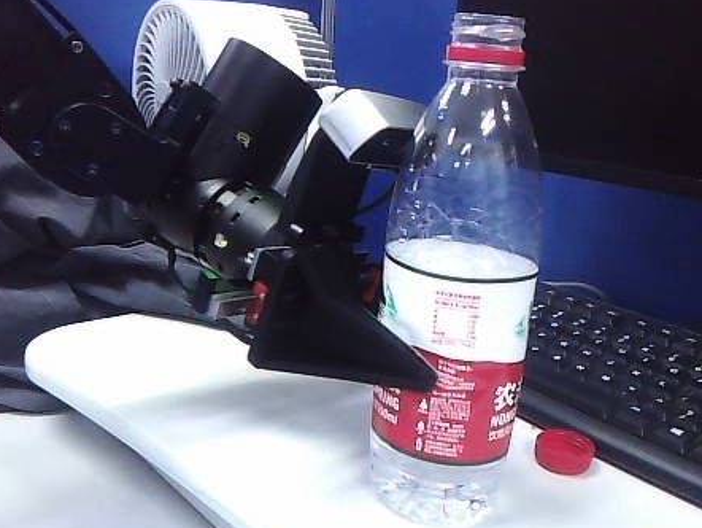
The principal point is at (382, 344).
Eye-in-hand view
If the camera's axes are x right, y down, z forward, what are the coordinates of the bottle relative to the camera, in centimetres?
(3.3, -2.6, 29.8)
